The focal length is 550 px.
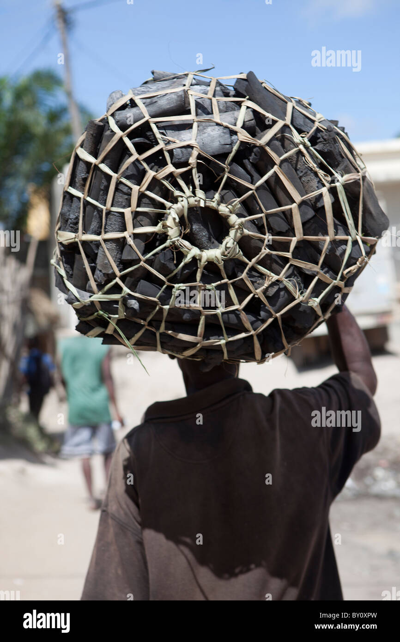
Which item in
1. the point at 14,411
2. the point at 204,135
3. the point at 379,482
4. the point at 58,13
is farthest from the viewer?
the point at 58,13

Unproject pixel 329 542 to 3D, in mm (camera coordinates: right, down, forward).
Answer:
(396, 676, 1678)

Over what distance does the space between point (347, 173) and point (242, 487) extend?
0.86 m

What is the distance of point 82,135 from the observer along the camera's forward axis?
132cm

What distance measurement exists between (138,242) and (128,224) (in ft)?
0.14

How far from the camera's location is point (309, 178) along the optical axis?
1258mm

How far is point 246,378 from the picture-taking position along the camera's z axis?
8.36m

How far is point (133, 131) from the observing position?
48.7 inches

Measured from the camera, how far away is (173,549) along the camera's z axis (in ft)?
4.94

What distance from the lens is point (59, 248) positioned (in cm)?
135

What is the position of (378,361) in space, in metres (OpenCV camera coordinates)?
(2.72, 0.62, 8.34)

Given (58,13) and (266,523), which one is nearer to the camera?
(266,523)

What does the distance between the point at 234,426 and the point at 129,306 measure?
49 centimetres

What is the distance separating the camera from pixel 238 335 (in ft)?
4.17

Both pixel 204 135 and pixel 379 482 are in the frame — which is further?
pixel 379 482

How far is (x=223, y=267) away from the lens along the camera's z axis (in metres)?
1.23

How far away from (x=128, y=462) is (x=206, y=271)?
0.63 meters

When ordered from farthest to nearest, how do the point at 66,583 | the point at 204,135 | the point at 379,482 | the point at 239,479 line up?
the point at 379,482 > the point at 66,583 > the point at 239,479 > the point at 204,135

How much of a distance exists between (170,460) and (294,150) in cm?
86

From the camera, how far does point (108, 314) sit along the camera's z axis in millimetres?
1283

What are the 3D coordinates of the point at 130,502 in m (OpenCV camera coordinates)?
(-0.20, 0.51, 1.55)

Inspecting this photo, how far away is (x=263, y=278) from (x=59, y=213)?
536 millimetres

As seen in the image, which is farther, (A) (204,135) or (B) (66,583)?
(B) (66,583)
